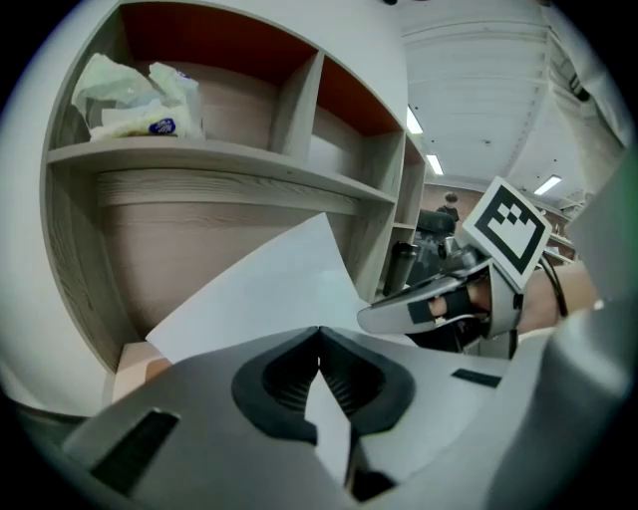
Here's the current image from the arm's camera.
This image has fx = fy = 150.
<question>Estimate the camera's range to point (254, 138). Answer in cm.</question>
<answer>About 23.0 cm.</answer>
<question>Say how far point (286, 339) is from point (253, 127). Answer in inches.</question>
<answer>About 13.3 in.</answer>
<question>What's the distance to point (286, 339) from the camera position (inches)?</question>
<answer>About 3.4 in.</answer>
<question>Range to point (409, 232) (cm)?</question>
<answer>About 56.4 cm.</answer>
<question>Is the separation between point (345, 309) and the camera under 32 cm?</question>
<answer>Yes.</answer>
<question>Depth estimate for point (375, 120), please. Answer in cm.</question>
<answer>About 30.2 cm.</answer>
